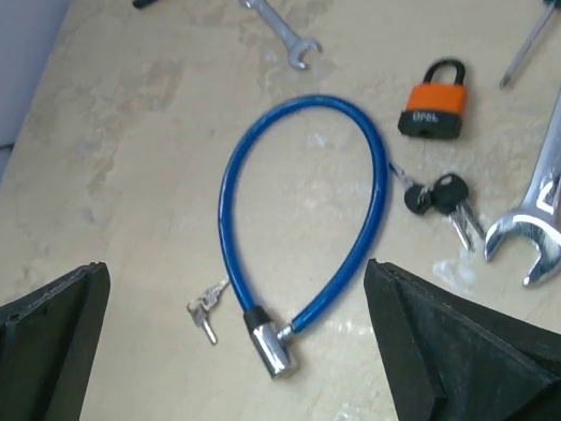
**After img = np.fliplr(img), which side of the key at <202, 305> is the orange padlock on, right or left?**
left

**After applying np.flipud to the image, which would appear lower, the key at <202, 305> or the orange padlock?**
the orange padlock

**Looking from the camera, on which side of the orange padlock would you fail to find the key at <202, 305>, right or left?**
right

